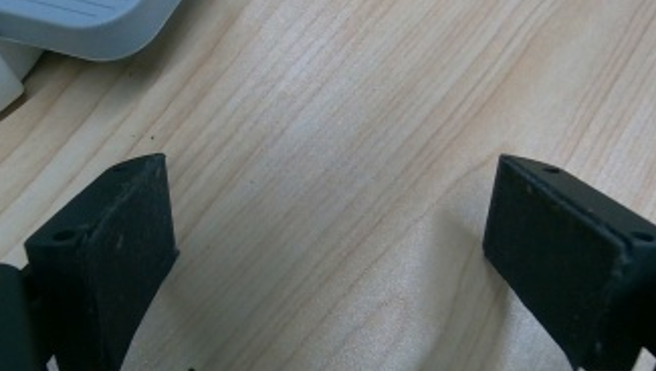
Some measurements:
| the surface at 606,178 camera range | 11.6 centimetres |
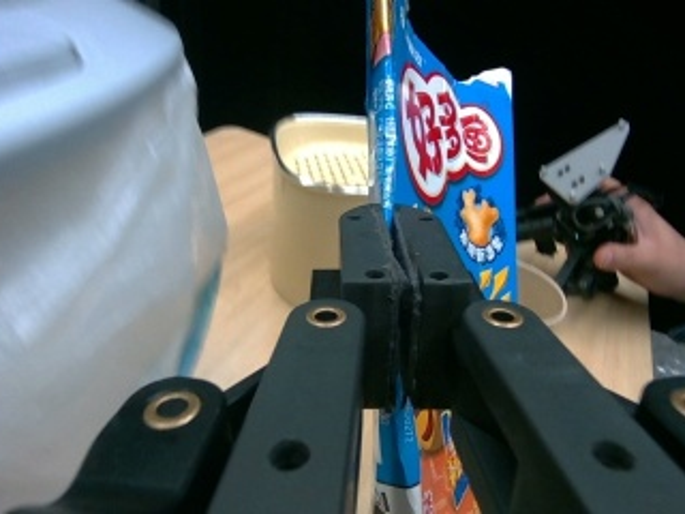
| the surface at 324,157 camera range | 42.2 centimetres |
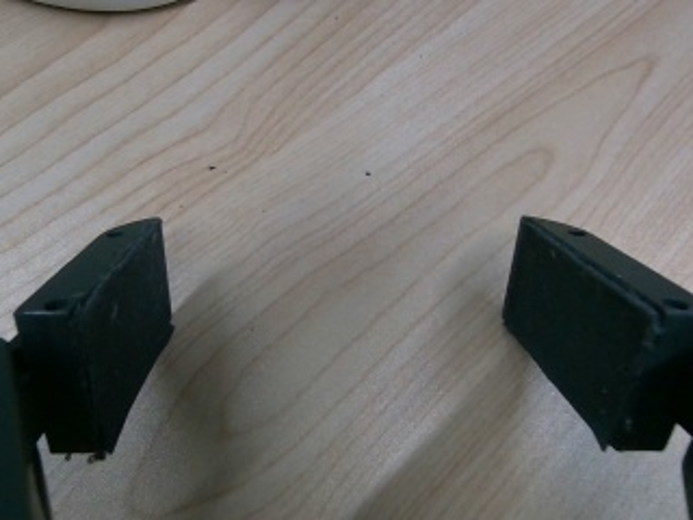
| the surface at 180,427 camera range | 9.2 centimetres |
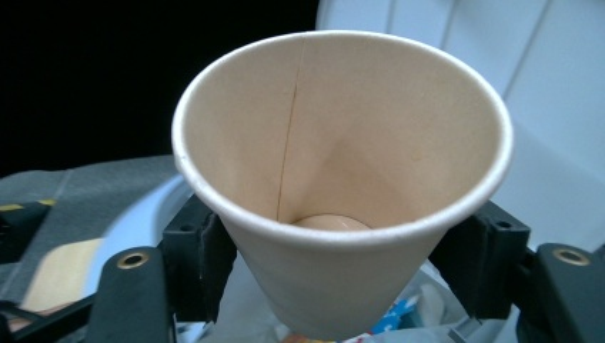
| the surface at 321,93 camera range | 9.9 centimetres |
